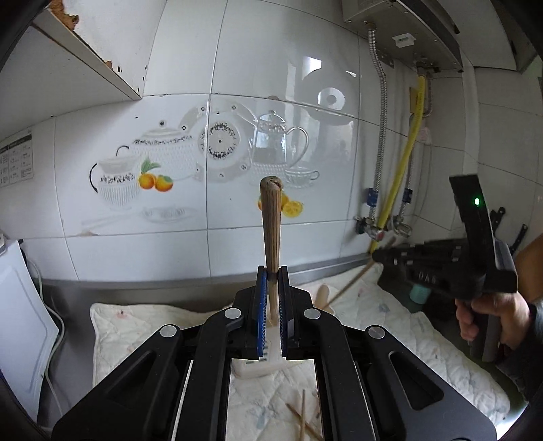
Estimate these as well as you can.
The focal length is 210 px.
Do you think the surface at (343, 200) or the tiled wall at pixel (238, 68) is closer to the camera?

tiled wall at pixel (238, 68)

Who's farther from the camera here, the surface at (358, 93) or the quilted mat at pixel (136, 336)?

surface at (358, 93)

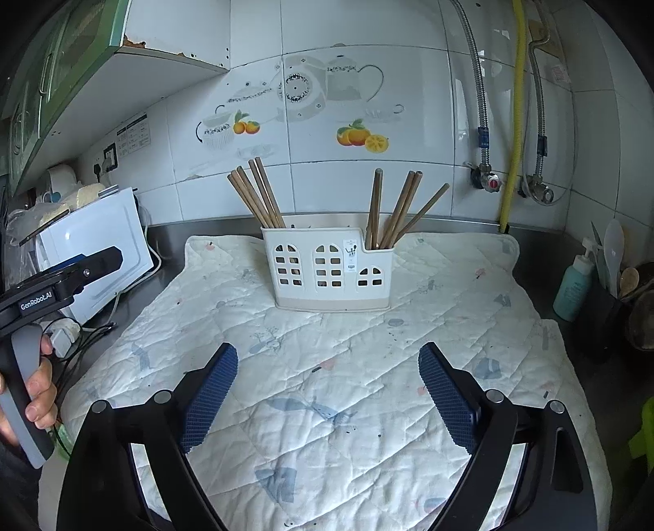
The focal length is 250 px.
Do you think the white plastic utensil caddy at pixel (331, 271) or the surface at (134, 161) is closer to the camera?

white plastic utensil caddy at pixel (331, 271)

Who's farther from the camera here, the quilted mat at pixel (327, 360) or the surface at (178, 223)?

surface at (178, 223)

